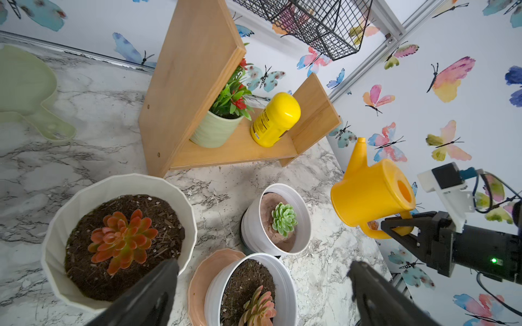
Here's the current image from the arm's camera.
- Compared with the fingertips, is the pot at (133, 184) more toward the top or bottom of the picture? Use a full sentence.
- The pot at (133, 184) is closer to the top edge than the fingertips.
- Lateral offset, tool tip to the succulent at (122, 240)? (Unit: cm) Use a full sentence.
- Laterally, the succulent at (122, 240) lies away from the gripper tips by 16.2 centimeters to the left.
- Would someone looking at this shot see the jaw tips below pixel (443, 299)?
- No.
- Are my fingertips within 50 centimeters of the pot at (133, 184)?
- Yes.
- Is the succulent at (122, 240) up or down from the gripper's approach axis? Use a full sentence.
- In the gripper frame, the vertical direction toward the succulent at (122, 240) is down.
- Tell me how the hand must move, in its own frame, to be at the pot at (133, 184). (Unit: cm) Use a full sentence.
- The fingertips will meet the pot at (133, 184) after a gripper-frame move of 17.5 centimeters to the left, 4.3 centimeters down and 14.6 centimeters forward.
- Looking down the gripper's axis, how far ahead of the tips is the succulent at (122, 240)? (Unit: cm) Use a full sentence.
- In the pointing direction, the distance still to close between the jaws and the succulent at (122, 240) is 8.9 centimeters.
